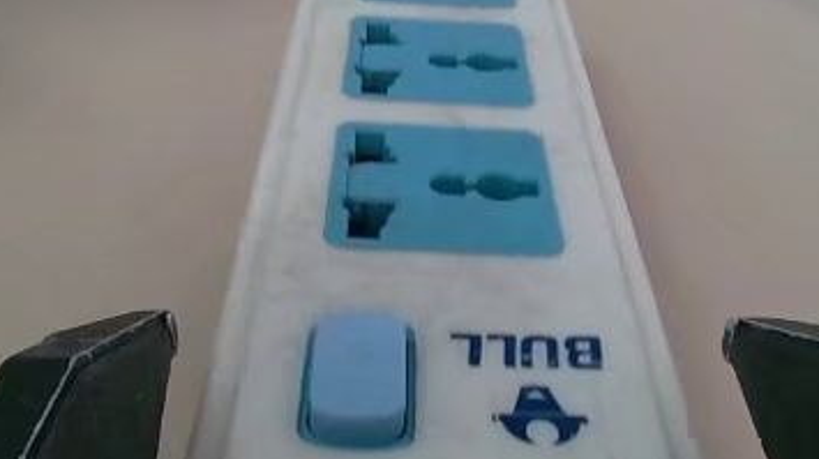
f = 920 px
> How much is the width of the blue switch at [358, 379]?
about 1.2 centimetres
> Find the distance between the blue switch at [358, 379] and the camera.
about 9.9 centimetres
